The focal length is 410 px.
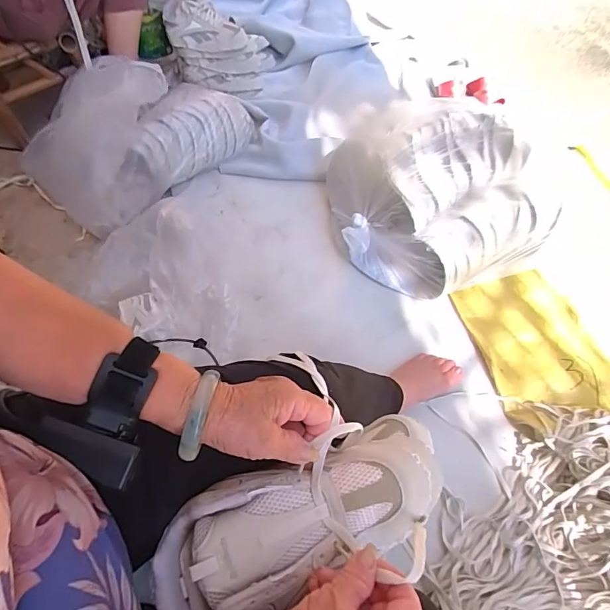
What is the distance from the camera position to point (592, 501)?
62.9cm

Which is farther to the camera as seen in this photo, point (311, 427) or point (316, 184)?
point (316, 184)

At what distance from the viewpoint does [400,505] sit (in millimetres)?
331

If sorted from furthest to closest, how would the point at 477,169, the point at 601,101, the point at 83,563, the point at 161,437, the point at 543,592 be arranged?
1. the point at 601,101
2. the point at 477,169
3. the point at 543,592
4. the point at 161,437
5. the point at 83,563

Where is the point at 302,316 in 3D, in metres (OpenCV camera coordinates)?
(-0.006, 0.025, 0.873)

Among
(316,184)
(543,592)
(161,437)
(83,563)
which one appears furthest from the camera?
(316,184)

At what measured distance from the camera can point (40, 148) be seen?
3.177 feet

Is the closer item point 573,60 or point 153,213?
point 153,213

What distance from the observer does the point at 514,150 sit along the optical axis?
2.768ft

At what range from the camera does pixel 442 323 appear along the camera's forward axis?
33.11 inches

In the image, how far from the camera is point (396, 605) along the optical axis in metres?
0.266

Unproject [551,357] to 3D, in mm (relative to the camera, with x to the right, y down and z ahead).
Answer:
(487, 104, 816)

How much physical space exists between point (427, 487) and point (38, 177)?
1125mm

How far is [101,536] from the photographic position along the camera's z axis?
29.3 centimetres

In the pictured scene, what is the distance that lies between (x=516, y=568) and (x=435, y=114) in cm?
84.5

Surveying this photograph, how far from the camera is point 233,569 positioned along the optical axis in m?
0.310

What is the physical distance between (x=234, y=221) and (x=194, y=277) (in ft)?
0.909

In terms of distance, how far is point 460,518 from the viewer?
0.669m

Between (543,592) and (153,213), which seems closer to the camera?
(543,592)

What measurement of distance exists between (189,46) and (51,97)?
1.645ft

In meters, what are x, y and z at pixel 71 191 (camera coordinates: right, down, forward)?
(-0.534, -0.258, 0.943)

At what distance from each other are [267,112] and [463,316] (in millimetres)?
775

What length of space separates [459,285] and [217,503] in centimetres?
69.4
